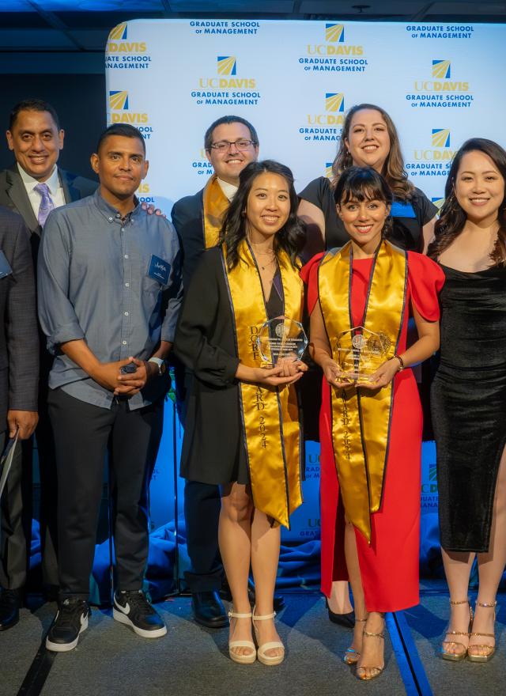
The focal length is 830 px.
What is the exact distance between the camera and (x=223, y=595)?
11.0 feet

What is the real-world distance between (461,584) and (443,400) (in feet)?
2.07

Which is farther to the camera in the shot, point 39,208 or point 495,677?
point 39,208

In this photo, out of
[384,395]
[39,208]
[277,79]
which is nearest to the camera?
[384,395]

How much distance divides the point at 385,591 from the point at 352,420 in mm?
554

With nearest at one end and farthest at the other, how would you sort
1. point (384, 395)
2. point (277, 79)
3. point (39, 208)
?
1. point (384, 395)
2. point (39, 208)
3. point (277, 79)

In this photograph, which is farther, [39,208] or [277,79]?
[277,79]

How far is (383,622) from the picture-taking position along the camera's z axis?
8.87ft

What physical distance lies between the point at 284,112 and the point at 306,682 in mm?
2471

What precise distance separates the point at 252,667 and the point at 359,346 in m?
1.12

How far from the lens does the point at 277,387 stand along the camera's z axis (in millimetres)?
2732

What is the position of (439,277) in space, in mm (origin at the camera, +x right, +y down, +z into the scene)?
(611, -231, 2719)

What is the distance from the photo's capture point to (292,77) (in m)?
3.84

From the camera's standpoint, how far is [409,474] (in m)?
2.68

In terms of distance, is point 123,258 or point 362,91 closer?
point 123,258

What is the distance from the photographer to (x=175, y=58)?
379 cm

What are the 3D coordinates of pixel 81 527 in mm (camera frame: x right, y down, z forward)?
(-606, 634, 2930)

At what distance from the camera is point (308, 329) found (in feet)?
9.37

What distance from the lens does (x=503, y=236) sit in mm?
2836

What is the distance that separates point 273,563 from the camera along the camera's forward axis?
2.79 meters

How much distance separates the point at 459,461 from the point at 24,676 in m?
1.60

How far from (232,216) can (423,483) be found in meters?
1.93

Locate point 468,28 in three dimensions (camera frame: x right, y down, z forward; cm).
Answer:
(99, -147, 381)
